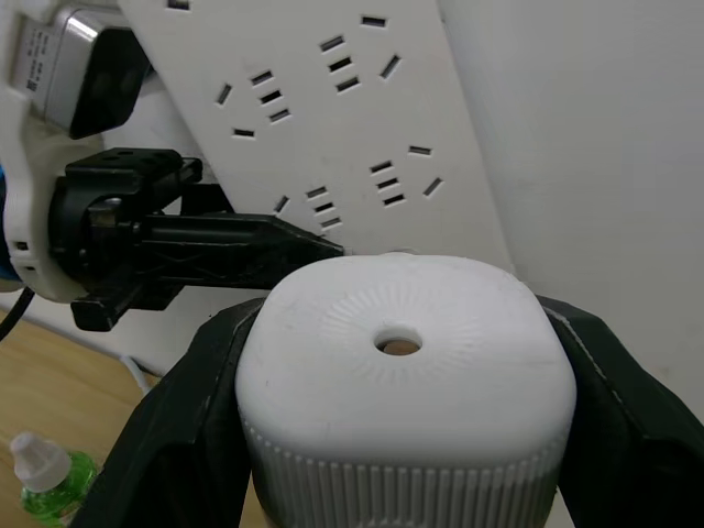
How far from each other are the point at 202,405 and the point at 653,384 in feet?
0.215

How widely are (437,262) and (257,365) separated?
45mm

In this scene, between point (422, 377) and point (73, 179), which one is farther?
point (73, 179)

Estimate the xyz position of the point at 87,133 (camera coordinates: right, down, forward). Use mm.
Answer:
(-89, -43, 141)

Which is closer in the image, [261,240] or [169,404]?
[169,404]

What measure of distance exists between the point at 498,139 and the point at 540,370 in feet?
0.383

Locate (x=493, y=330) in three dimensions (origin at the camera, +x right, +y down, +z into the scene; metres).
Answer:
(0.024, 0.011, 0.073)

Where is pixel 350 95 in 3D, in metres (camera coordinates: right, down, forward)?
(-0.001, -0.056, 0.141)

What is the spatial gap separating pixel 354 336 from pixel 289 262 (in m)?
0.082

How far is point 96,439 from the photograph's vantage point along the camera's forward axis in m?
0.351

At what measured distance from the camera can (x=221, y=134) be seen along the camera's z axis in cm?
14.9

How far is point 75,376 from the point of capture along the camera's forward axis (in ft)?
1.323

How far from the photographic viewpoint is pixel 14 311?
20.2 cm

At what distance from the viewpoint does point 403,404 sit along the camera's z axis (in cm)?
6.2

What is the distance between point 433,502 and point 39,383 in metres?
0.463

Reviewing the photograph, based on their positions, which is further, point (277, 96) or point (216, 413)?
point (277, 96)

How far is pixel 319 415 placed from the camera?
61 mm

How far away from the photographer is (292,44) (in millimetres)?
134

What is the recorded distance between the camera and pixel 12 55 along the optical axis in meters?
0.124

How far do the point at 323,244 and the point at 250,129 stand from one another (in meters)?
0.048

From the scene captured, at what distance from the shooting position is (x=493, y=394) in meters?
0.063
